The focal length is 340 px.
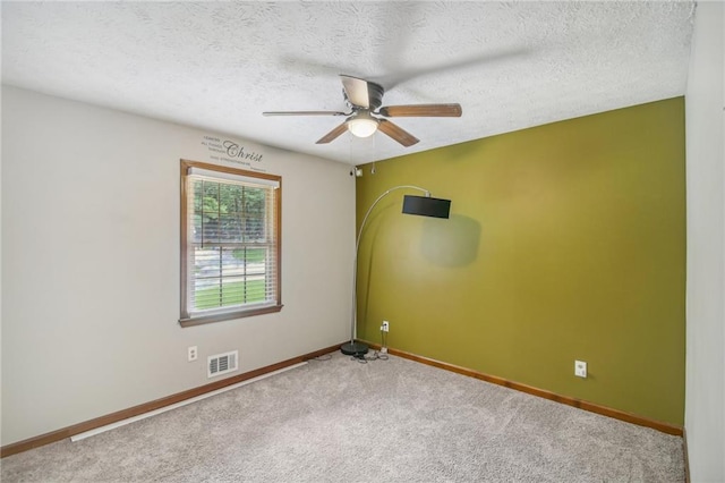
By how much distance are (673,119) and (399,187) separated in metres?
2.48

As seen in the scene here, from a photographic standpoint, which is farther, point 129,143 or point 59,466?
point 129,143

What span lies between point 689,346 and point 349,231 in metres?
3.44

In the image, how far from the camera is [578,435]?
2.45 metres

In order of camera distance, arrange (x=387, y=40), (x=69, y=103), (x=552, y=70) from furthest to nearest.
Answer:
1. (x=69, y=103)
2. (x=552, y=70)
3. (x=387, y=40)

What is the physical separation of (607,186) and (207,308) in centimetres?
368

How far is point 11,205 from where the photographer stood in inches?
88.4

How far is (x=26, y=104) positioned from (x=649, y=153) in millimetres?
4497

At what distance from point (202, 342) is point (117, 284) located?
90cm

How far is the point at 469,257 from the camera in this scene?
354cm

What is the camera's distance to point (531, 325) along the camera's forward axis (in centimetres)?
312

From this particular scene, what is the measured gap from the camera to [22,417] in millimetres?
2279

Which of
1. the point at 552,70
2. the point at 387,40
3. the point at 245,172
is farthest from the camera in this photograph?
the point at 245,172

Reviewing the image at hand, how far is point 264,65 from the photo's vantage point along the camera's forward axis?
203 centimetres

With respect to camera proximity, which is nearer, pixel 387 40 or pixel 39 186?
pixel 387 40

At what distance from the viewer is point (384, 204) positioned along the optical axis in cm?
434

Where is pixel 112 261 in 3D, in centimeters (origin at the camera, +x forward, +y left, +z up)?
(267, 198, -16)

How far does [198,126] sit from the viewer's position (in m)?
3.09

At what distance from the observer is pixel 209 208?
3238 millimetres

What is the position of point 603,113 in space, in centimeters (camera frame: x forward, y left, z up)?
(275, -197, 104)

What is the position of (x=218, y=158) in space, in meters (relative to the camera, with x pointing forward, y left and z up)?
(3.28, 1.41, 0.81)

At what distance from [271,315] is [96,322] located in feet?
5.06

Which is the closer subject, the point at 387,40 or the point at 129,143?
the point at 387,40
